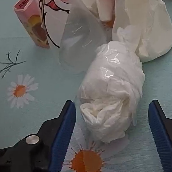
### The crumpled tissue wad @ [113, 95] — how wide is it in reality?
Roughly 0.039 m

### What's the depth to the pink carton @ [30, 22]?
Roughly 0.174 m

